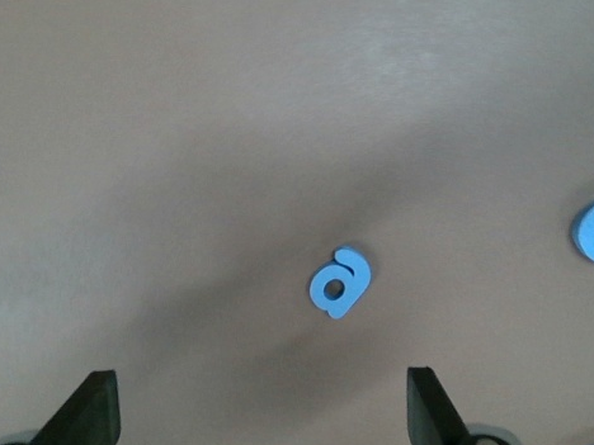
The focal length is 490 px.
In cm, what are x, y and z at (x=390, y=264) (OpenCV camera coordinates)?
(4.7, 2.1, 24.9)

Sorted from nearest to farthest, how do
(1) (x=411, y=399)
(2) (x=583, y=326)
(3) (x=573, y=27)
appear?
(1) (x=411, y=399)
(3) (x=573, y=27)
(2) (x=583, y=326)

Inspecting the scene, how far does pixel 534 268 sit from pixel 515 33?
11.4 centimetres

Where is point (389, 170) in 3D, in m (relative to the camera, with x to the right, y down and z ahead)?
(0.045, -0.026, 0.239)

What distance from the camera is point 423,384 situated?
136 millimetres

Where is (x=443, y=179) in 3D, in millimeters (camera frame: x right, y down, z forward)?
(71, -21, 239)

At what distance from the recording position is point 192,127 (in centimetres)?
24.1

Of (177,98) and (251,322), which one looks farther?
(251,322)

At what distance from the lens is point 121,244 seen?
0.838 feet

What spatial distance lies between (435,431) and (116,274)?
0.19 meters

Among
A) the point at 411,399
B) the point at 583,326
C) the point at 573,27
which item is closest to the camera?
the point at 411,399

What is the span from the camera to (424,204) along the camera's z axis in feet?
0.79

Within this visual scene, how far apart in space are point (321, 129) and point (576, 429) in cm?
20.5

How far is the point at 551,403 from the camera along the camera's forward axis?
259 mm

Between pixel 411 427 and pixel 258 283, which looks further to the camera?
pixel 258 283

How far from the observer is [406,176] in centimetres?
24.0

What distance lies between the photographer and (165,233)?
25.3cm

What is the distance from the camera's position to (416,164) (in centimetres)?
23.8

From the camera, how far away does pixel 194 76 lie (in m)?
0.24

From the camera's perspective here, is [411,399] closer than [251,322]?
Yes

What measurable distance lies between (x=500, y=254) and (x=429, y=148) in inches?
2.51

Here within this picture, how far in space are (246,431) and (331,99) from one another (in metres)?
0.18

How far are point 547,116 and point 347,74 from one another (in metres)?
0.10
